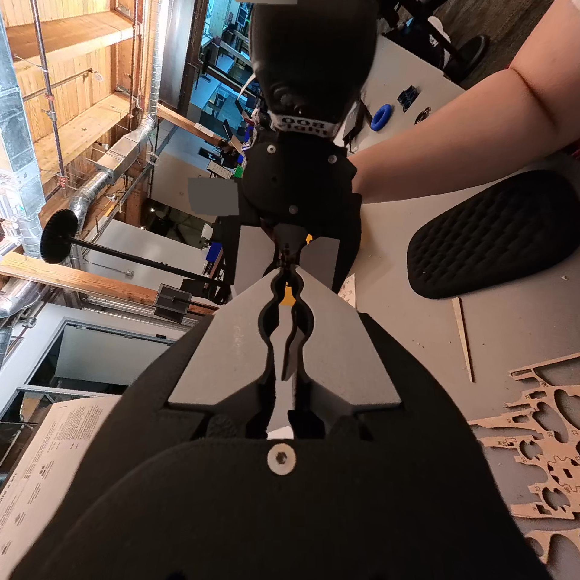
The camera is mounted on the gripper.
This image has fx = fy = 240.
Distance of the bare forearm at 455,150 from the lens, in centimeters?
25.4
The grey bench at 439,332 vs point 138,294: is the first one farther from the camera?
No.
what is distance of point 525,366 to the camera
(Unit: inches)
9.4
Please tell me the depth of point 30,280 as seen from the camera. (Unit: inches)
98.6
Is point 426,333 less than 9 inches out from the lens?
No.
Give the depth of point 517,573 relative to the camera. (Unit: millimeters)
40
